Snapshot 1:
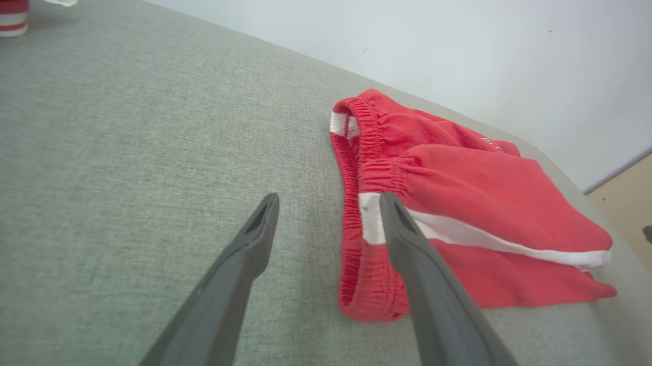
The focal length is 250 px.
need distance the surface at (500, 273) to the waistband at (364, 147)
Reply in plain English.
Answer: Approximately 14.2 cm.
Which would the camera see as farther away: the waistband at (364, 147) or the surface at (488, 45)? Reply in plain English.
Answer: The surface at (488, 45), by depth.
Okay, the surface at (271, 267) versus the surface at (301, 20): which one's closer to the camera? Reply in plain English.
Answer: Closer: the surface at (271, 267)
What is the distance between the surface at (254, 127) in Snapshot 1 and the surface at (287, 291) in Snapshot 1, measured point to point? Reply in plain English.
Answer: I get 12.5 cm.
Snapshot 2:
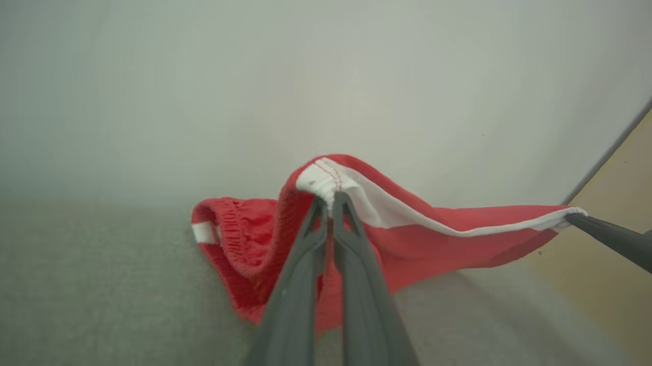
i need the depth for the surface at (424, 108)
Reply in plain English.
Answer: I'd say 47.5 cm.
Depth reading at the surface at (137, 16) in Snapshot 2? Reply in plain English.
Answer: 25.4 cm or so.
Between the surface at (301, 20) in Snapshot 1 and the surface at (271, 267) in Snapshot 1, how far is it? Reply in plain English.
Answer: Around 51.4 cm.
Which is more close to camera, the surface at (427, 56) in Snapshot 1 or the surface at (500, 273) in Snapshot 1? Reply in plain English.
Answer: The surface at (500, 273) in Snapshot 1 is in front.
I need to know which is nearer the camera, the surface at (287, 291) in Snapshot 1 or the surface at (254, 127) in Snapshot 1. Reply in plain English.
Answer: The surface at (287, 291) in Snapshot 1 is nearer the lens.
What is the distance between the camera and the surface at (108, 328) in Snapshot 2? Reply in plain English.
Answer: About 11.5 cm.
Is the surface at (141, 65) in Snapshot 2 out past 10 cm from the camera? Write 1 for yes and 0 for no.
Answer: 1
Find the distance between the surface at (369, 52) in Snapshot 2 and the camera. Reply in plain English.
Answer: The camera is 37.7 cm from the surface at (369, 52) in Snapshot 2.
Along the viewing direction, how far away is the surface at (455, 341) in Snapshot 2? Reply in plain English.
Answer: Looks like 21.8 cm.
